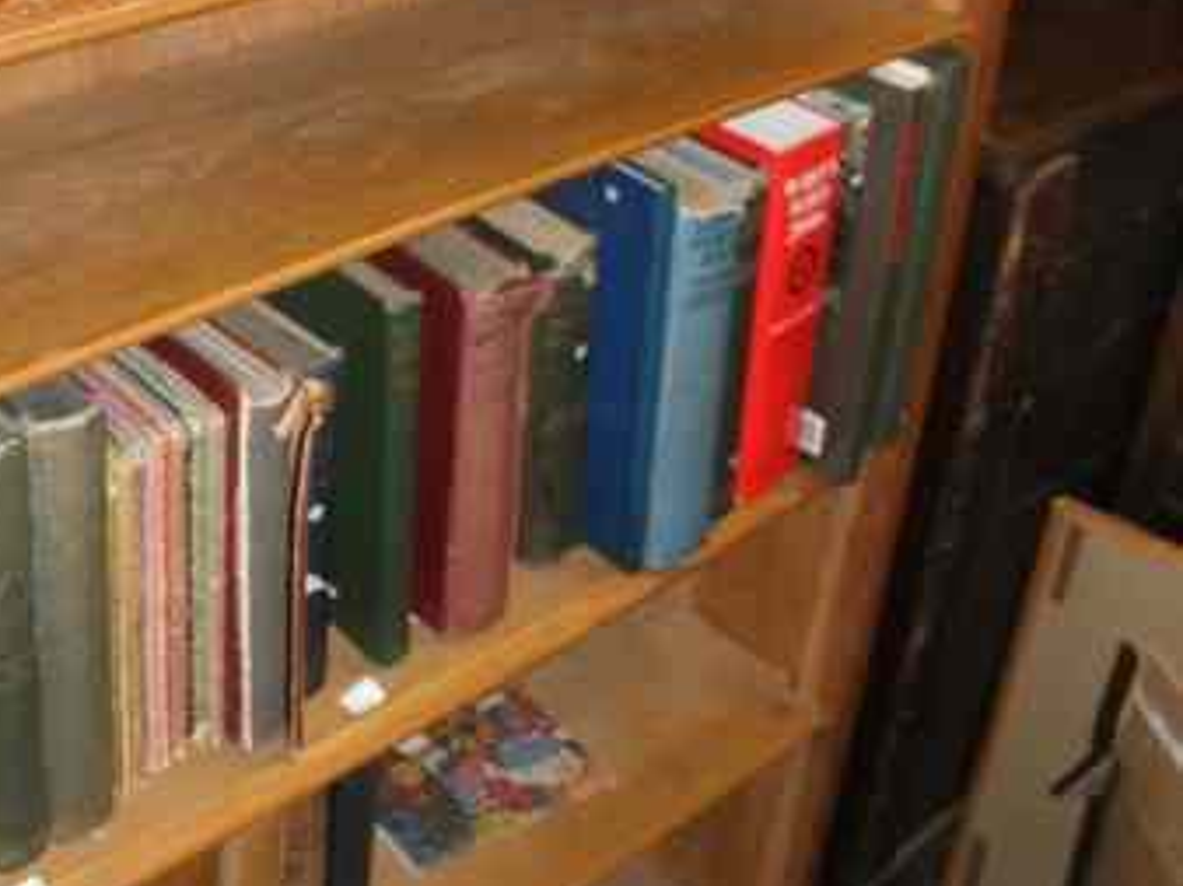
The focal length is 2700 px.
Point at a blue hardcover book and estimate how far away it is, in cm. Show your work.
Pixel: (698, 348)
Edges: (677, 562), (712, 166)
Span in pixels = sqrt((712 - 677)^2 + (562 - 166)^2) = 398 px
Real span ≈ 24.2 cm
Depth = focal length * real span / span in pixels = 2700 * 24.2 / 398 = 164.2 cm
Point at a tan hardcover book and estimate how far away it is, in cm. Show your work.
Pixel: (127, 604)
Edges: (113, 432), (131, 789)
Span in pixels = sqrt((131 - 113)^2 + (789 - 432)^2) = 357 px
Real span ≈ 19.3 cm
Depth = focal length * real span / span in pixels = 2700 * 19.3 / 357 = 146.0 cm
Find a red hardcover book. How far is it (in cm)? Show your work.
Pixel: (467, 421)
Edges: (467, 632), (470, 232)
Span in pixels = sqrt((470 - 467)^2 + (632 - 232)^2) = 400 px
Real span ≈ 23.5 cm
Depth = focal length * real span / span in pixels = 2700 * 23.5 / 400 = 158.6 cm
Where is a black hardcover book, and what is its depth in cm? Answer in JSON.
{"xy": [351, 849], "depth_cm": 179.3}
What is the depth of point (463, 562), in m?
1.638
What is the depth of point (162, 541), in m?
1.469
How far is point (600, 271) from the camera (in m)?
1.629
